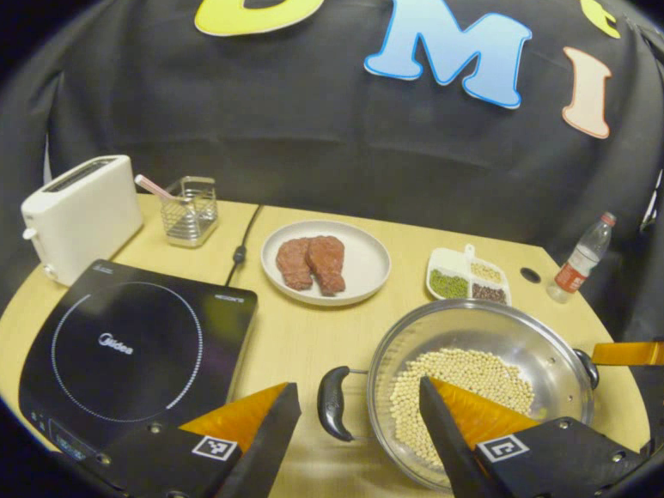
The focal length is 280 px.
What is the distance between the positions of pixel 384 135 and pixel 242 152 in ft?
1.04

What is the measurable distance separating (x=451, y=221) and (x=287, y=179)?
0.41 meters

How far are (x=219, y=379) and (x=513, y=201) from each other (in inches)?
28.86

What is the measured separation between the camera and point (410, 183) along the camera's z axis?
0.59 meters

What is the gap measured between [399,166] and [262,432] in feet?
1.94

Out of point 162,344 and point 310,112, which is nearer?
point 162,344

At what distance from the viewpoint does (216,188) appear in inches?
24.41

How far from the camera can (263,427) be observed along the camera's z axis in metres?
0.10

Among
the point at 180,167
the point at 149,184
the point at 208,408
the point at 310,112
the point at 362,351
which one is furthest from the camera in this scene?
the point at 180,167

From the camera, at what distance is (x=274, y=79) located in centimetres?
46.5

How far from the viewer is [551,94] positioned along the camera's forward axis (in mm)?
393

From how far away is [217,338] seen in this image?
0.26 meters

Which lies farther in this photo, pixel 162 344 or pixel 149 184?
pixel 149 184

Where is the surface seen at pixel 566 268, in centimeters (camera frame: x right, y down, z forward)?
(47.6, 4.4, 41.0)

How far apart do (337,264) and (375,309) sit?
0.10 m

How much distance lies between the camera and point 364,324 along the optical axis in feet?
1.18

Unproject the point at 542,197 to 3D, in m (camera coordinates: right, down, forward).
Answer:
(0.557, -0.160, 0.565)

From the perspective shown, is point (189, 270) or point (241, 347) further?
point (189, 270)

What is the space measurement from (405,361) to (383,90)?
0.55 metres

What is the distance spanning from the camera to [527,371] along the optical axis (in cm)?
26.1

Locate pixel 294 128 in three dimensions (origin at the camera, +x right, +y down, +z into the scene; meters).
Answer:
(-0.086, -0.291, 0.532)

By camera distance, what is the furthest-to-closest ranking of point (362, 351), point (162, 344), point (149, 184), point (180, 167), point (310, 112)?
point (180, 167) > point (310, 112) > point (149, 184) > point (362, 351) > point (162, 344)

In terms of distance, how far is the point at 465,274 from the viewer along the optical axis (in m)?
0.45
